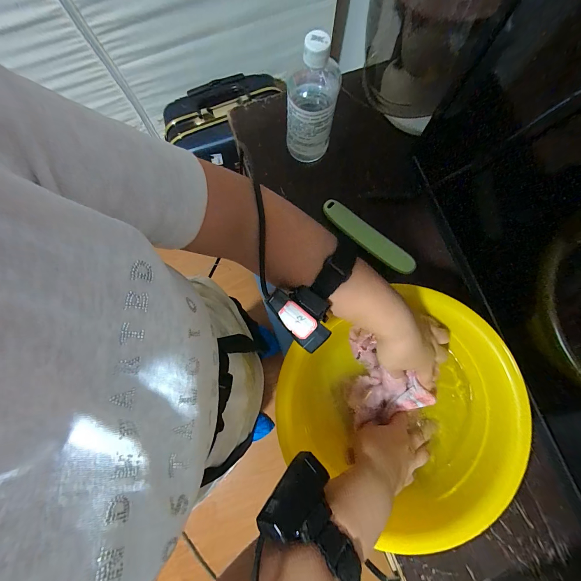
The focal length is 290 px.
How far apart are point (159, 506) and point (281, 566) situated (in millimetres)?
125

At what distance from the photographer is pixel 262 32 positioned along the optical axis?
0.763 metres

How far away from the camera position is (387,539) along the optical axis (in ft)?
1.015

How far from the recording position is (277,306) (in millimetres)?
272

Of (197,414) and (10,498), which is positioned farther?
(197,414)

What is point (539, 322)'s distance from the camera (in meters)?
0.426

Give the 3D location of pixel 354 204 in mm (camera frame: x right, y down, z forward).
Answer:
(106, -143, 485)

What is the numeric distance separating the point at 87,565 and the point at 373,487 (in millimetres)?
238

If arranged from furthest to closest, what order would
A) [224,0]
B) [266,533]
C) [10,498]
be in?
[224,0] → [266,533] → [10,498]

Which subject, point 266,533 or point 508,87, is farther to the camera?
point 508,87

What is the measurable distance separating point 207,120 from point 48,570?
2.920 feet

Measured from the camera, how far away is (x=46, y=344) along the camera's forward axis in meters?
0.151

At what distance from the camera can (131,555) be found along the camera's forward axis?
15.5cm

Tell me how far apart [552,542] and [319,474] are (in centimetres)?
39.0

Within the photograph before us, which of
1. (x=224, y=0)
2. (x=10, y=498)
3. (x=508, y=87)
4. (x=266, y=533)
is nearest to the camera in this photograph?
(x=10, y=498)

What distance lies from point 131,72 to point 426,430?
40.04 inches

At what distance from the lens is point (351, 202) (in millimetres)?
485

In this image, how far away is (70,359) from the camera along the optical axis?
0.518 feet

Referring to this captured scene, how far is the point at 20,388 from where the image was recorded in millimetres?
143

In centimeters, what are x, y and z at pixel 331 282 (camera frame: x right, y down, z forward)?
(3.9, -0.7, 27.8)

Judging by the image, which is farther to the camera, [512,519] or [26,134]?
[512,519]

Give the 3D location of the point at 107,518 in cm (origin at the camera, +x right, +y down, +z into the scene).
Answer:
(-9.6, 11.9, 15.2)

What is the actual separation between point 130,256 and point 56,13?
79.9cm
